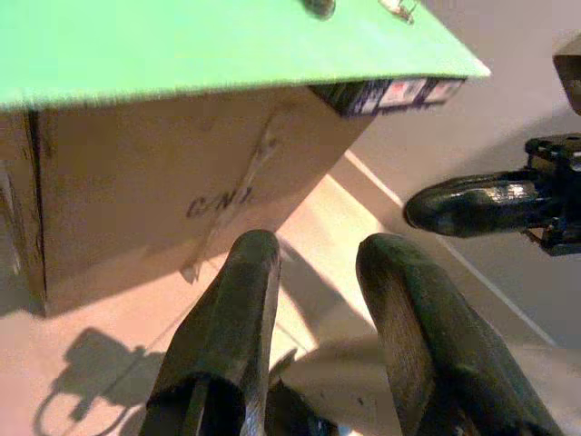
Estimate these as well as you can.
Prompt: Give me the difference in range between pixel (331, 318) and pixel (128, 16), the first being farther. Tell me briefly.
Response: About 71.2 centimeters.

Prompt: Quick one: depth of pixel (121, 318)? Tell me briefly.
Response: Estimated at 65.2 centimeters.

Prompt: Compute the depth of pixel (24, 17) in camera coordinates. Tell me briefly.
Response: About 14.5 centimeters from the camera.

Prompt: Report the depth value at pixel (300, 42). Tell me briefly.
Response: Estimated at 26.3 centimeters.

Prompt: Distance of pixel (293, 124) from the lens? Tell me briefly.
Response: 42.0 centimeters or so.

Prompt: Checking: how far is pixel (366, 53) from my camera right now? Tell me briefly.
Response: Close to 31.3 centimeters.

